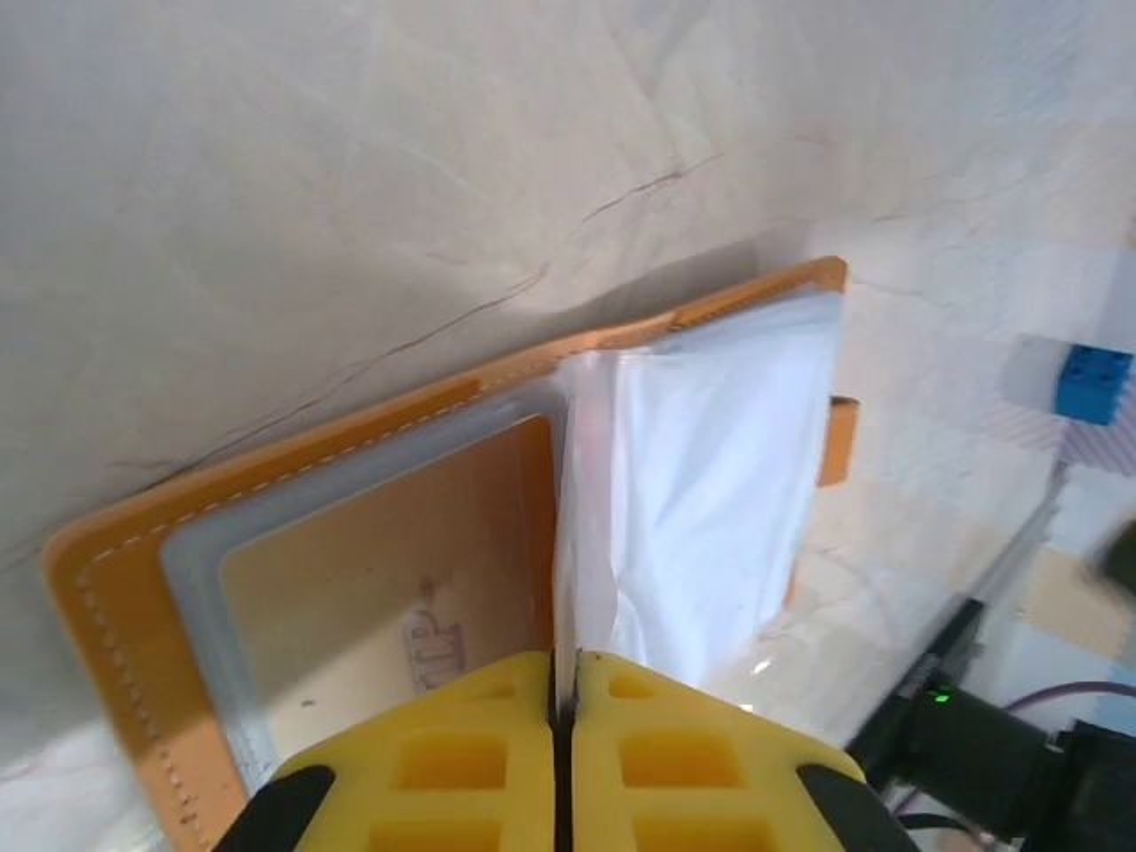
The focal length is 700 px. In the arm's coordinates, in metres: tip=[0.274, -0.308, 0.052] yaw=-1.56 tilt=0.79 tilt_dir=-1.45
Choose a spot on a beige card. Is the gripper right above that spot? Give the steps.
Beige card: at (412, 584)
Where the gripper would land: (444, 608)
Gap right in the image ≈ -0.005 m
Gap up in the image ≈ 0.007 m
Image right, in the arm's axes = (cos(yaw), sin(yaw)) = (cos(-1.56), sin(-1.56)) = (0.011, -1.000)
Image up, in the arm's axes = (-sin(yaw), cos(yaw)) = (1.000, 0.011)
Move = gap right × image right + gap up × image up = -0.005 × (0.011, -1.000) + 0.007 × (1.000, 0.011) = (0.007, 0.005) m
Target = tip + move = (0.274, -0.308) + (0.007, 0.005) = (0.281, -0.303) m
Distance to move = √(0.007² + 0.005²) = 0.009 m
Lined up (within 0.02 m)? 0.009 < 0.02, so yes
